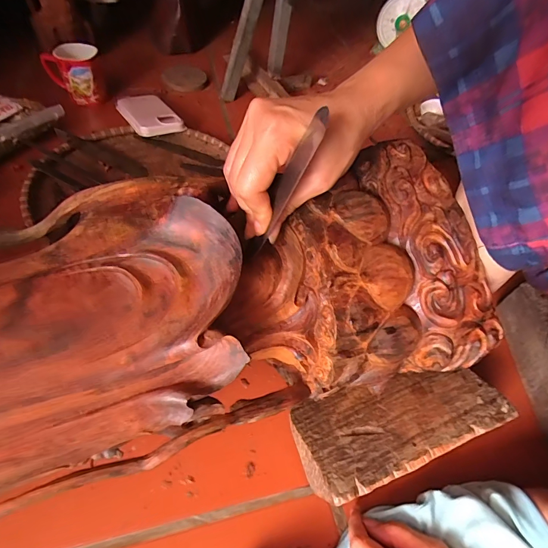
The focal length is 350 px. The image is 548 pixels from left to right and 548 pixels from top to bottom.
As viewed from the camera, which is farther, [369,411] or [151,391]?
[369,411]

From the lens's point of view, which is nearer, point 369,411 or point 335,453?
point 335,453

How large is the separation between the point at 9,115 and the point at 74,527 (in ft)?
2.01

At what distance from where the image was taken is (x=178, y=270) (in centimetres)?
24.2

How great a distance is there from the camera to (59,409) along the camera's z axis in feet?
0.69

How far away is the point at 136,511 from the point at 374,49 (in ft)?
3.80

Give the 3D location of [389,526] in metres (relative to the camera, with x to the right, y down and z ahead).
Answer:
(0.099, 0.215, 0.300)

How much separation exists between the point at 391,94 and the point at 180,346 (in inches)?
8.90

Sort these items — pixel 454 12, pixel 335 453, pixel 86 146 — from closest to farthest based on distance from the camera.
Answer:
1. pixel 454 12
2. pixel 335 453
3. pixel 86 146

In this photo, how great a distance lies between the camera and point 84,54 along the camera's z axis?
26.85 inches

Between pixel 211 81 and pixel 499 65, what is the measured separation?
726 mm

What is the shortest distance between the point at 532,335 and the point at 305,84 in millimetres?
698

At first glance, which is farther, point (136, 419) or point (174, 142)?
point (174, 142)

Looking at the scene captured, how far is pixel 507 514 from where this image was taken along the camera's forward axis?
11.40 inches

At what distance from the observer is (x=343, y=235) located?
0.893 feet

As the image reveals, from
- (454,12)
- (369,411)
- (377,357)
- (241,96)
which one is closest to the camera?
(454,12)

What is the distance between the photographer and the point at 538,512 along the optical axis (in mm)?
277

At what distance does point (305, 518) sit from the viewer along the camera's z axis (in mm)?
333

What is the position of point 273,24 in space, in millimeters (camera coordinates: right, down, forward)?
(-1, -499, 703)

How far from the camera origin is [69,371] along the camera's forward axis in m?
0.21

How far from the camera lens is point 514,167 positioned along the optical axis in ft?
0.77

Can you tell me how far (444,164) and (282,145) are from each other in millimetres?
591

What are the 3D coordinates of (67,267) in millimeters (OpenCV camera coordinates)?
(-140, -4, 239)
